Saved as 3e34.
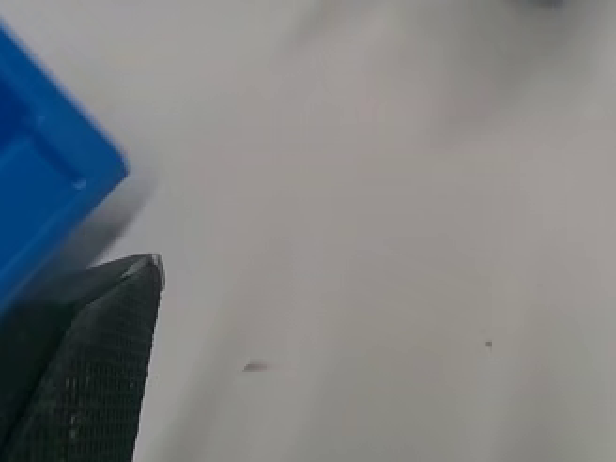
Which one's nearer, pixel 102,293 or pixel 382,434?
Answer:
pixel 102,293
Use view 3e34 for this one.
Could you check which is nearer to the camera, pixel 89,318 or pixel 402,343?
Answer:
pixel 89,318
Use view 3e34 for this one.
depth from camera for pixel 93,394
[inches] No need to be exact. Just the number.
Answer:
3
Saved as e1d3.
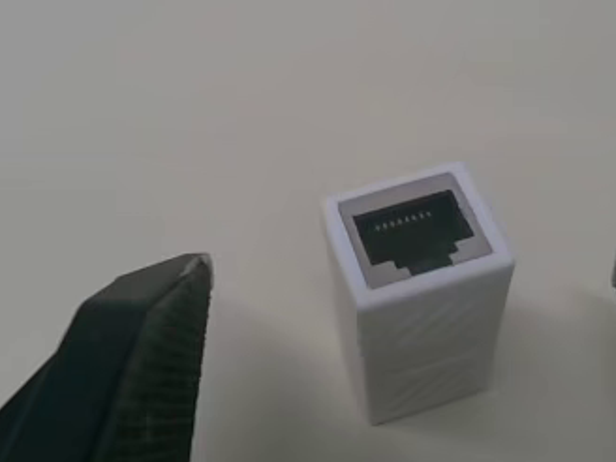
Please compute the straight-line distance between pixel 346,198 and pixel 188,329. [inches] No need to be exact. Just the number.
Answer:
1
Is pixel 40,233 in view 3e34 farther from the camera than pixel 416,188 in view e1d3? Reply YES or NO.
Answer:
YES
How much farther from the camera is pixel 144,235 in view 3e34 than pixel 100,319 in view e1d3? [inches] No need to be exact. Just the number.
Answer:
6
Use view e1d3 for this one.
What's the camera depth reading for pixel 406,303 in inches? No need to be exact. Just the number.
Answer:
3
